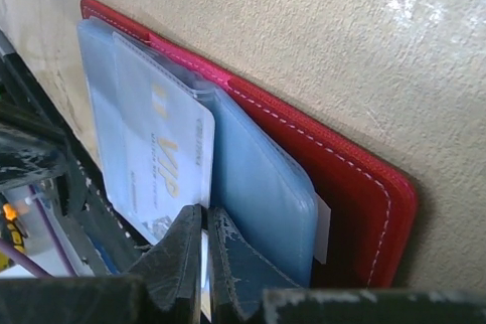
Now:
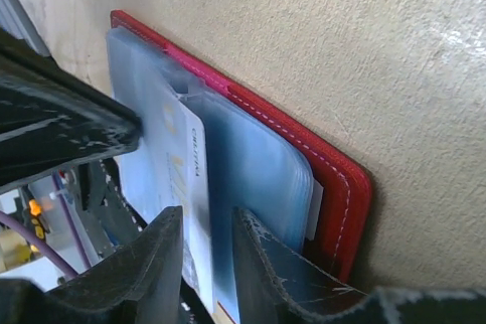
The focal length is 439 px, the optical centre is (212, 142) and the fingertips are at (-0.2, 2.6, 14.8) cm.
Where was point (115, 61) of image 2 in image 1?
[89, 55]
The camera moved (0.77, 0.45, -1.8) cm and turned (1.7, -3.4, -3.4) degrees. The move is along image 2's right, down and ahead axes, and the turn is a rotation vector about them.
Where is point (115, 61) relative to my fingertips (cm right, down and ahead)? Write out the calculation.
Match in image 1: (89, 55)
Lens distortion: small
Corrected for the turn = (89, 55) rotated by (-1.7, 3.4, 3.4) degrees = (122, 63)
Shift in x = 122 - 115 = 7 px, too small to triangulate
Estimated depth ≈ 19.9 cm
Right of the camera = (x - centre x) · depth / focal length = (115 - 212) · 19.9 / 439 = -4.4 cm
Down from the camera = (y - centre y) · depth / focal length = (61 - 142) · 19.9 / 439 = -3.7 cm
Offset = (right, down, depth) - fingertips = (-4.4, -3.7, 19.9) - (-0.2, 2.6, 14.8) = (-4.2, -6.3, 5.1) cm
Between the fingers? no
